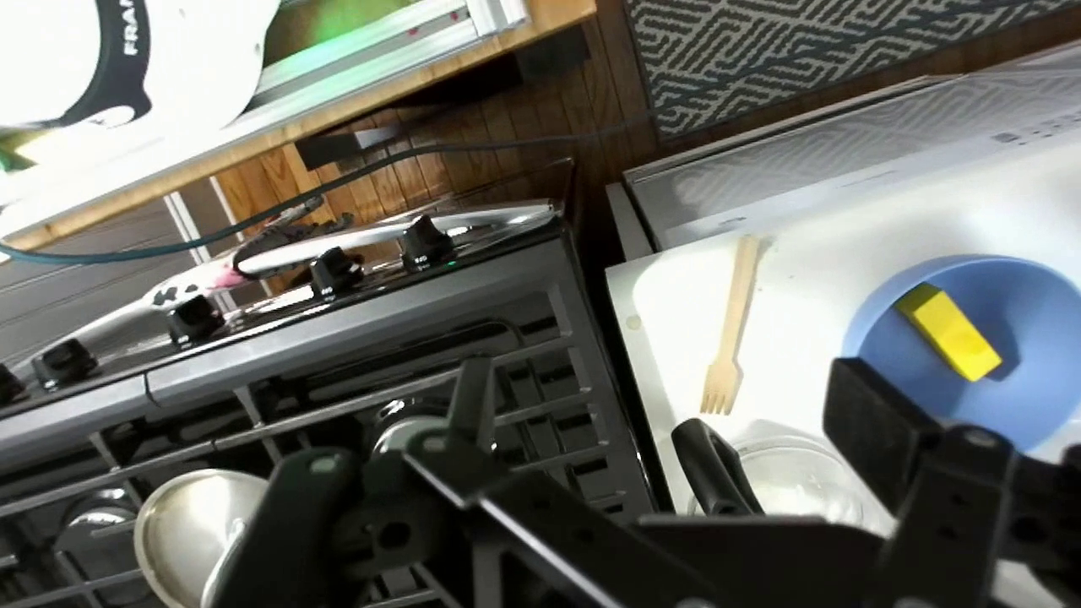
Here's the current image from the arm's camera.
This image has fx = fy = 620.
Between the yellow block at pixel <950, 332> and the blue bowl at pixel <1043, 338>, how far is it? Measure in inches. Approximately 2.4 in.
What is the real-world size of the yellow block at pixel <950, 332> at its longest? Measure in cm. Approximately 8.8 cm.
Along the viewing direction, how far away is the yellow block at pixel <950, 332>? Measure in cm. Approximately 47.3 cm.
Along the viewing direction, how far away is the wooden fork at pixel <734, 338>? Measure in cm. Approximately 51.6 cm.
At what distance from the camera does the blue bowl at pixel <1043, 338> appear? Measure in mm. Approximately 458 mm.
